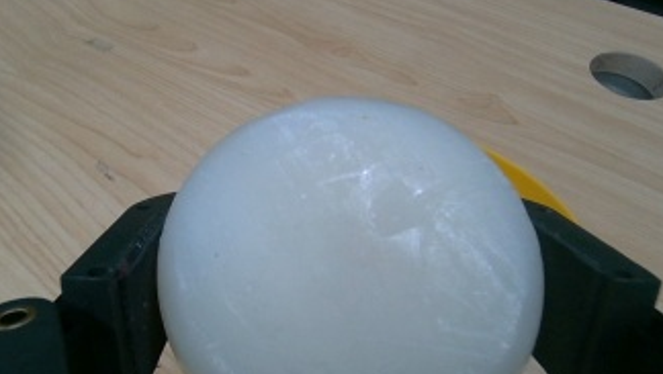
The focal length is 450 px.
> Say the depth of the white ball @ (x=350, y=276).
Depth: 6.7 cm.
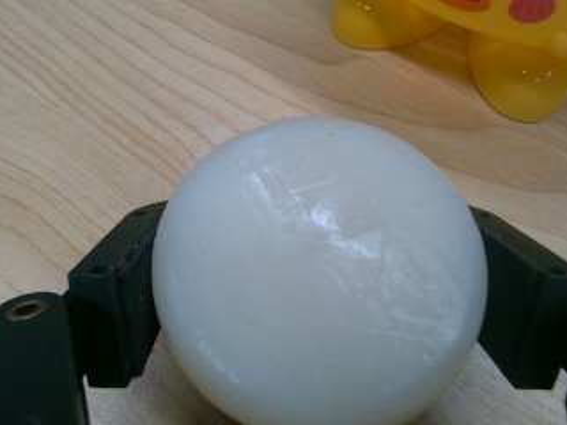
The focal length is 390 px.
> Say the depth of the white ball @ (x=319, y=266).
Depth: 6.5 cm.
